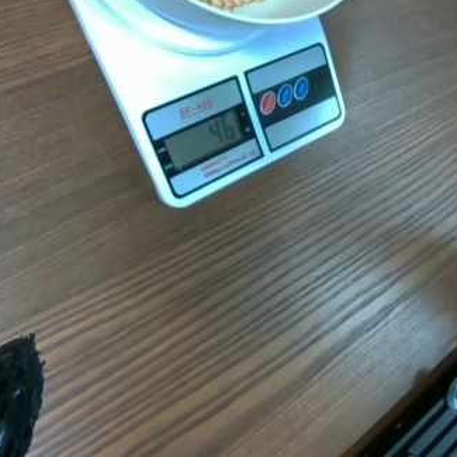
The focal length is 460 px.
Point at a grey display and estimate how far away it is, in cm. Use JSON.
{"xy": [214, 134], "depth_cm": 28.2}
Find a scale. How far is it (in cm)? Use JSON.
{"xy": [227, 96], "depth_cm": 28.3}
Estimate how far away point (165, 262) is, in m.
0.29
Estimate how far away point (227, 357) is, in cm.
31.1
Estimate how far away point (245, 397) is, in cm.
31.9
